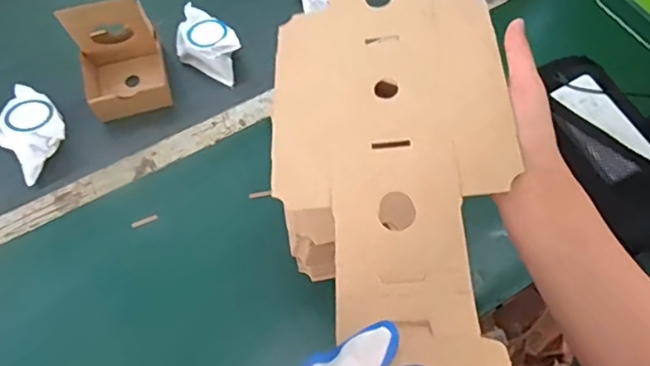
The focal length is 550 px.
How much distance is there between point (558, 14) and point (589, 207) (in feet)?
1.788

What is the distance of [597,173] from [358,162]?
1.334ft

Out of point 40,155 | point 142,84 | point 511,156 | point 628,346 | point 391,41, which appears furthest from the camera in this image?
point 142,84

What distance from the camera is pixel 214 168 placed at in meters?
0.719

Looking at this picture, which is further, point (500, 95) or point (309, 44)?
point (309, 44)

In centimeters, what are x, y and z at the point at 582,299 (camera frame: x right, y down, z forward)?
(17.6, 7.7, 37.7)

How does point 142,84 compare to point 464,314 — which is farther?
point 142,84

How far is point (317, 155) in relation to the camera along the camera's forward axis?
0.433 meters

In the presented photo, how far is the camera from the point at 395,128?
1.415 feet

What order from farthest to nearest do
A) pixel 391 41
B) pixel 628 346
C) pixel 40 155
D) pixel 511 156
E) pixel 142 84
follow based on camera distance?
pixel 142 84 > pixel 40 155 > pixel 391 41 > pixel 511 156 > pixel 628 346

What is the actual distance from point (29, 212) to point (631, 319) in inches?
25.33

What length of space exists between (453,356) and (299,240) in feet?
1.010

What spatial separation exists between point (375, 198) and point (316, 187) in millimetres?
47

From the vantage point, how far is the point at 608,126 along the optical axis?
673 mm

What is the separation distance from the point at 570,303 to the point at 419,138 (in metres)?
0.157

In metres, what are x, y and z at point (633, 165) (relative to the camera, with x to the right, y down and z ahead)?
(0.373, -0.022, 0.650)

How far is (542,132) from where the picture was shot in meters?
0.407

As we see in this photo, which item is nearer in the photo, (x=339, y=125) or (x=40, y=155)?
(x=339, y=125)

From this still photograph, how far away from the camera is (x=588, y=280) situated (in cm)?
38.0

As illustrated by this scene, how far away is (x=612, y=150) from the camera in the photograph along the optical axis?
66.3 centimetres

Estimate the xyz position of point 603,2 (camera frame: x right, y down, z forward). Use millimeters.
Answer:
(425, -274, 794)

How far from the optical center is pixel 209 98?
0.760m

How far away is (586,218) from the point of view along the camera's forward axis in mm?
397
